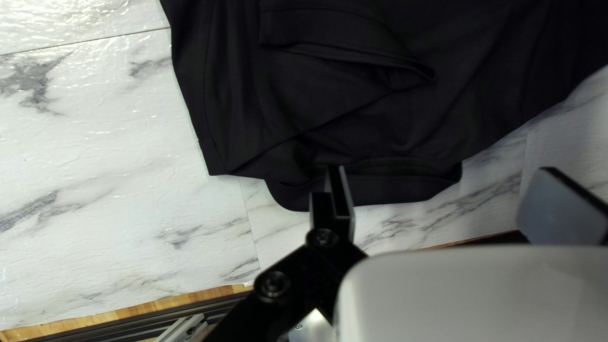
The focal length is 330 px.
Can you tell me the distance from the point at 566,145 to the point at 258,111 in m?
0.340

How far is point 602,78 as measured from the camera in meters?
0.341

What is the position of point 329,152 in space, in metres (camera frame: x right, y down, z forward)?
(0.034, -0.019, 0.317)

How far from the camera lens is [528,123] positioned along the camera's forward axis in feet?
1.151

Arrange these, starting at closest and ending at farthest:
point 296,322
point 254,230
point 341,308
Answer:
point 341,308 < point 296,322 < point 254,230

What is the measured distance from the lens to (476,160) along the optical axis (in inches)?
14.21

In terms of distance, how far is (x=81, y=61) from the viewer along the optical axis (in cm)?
27.5

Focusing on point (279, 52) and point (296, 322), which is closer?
point (296, 322)

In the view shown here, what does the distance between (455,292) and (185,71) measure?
0.863ft

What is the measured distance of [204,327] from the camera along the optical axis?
0.382 meters

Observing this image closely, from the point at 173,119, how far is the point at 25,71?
12.0 cm

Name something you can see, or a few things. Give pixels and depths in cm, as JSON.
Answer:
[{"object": "shirt", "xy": [494, 95], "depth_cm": 32.3}, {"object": "folded-in sleeve", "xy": [342, 44], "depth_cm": 28.0}]

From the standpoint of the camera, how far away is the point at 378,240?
1.260ft

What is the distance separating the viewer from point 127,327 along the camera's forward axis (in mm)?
386

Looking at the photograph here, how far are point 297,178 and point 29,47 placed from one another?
0.789 feet

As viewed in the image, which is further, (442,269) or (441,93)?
(441,93)

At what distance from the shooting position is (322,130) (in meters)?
0.306

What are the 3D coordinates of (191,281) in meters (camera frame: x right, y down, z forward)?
(-0.115, 0.122, 0.374)
